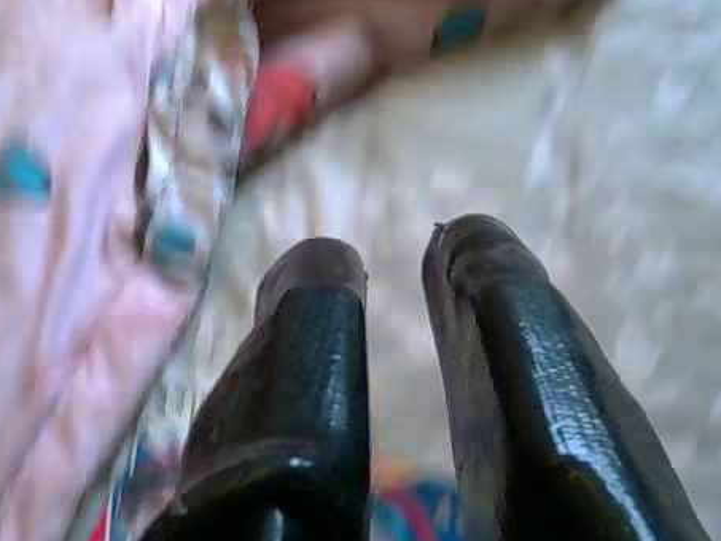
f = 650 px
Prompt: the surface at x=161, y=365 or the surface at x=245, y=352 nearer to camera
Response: the surface at x=245, y=352

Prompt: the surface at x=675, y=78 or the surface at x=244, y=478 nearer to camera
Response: the surface at x=244, y=478

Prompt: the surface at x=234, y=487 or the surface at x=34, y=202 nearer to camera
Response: the surface at x=234, y=487

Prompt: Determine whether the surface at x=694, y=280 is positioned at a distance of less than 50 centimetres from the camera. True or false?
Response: true

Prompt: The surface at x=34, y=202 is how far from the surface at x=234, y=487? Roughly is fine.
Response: 38 centimetres

